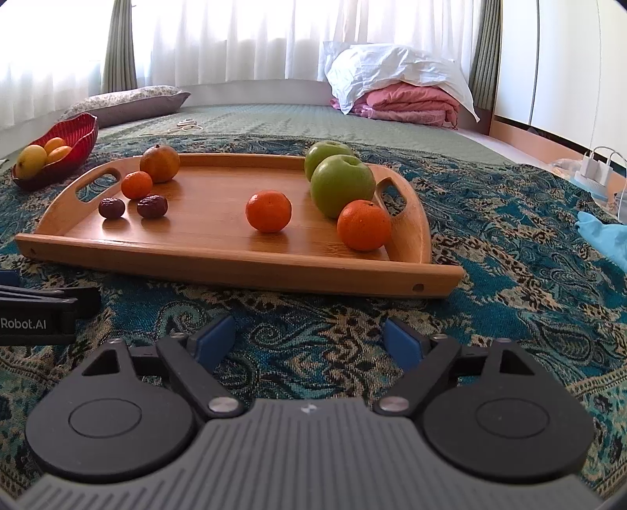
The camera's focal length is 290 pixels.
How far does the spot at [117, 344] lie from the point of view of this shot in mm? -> The camera sees the spot at [117, 344] at a depth of 76 millimetres.
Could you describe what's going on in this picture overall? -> A wooden tray with handles holds green apples, orange citrus fruits and two dark brown, date-like fruits, and a red bowl with yellowish fruit sits nearby. Dark gripper jaws with blue tips reach in from the bottom edge. Behind the tray are pillows, a folded pink quilt and bright, curtained windows.
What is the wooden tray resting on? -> It rests on a dark teal cloth with an ornate paisley pattern.
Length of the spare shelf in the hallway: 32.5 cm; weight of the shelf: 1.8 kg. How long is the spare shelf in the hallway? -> The spare shelf in the hallway is 32.5 cm long.
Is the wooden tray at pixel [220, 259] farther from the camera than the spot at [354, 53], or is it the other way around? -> Ranking the wooden tray at pixel [220, 259] and the spot at [354, 53] by depth, the farther comes out as the spot at [354, 53].
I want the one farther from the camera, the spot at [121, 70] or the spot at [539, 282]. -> Between the spot at [121, 70] and the spot at [539, 282], the greater distance from the camera belongs to the spot at [121, 70].
